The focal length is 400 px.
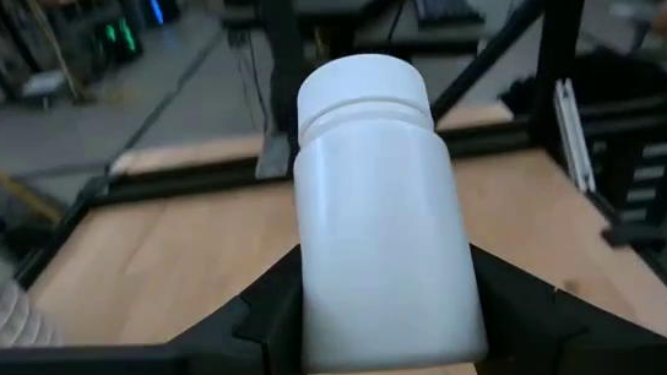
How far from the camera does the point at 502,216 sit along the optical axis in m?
0.49

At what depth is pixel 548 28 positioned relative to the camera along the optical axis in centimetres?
50.4

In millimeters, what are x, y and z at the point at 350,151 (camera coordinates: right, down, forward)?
(3, -7, 82)

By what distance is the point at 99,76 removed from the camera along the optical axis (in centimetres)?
432.2

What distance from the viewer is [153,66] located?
436.5cm

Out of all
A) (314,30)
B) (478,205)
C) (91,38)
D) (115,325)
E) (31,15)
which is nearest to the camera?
(115,325)

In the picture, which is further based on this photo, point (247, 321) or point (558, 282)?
point (558, 282)

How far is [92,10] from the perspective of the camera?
436.2cm

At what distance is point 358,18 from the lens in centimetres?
102.8

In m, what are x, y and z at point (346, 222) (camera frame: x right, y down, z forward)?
(0.003, 0.007, 0.077)

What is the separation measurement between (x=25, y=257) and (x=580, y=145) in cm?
76.7

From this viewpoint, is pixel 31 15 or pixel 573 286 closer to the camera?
pixel 573 286

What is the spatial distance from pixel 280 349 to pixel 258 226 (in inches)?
19.50

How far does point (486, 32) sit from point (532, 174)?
49.2 cm

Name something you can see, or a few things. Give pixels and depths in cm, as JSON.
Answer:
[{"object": "white pill bottle", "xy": [375, 206], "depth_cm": 7.6}]

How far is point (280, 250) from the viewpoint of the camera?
1.659ft

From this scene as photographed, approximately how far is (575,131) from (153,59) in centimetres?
491.2

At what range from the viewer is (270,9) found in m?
0.51
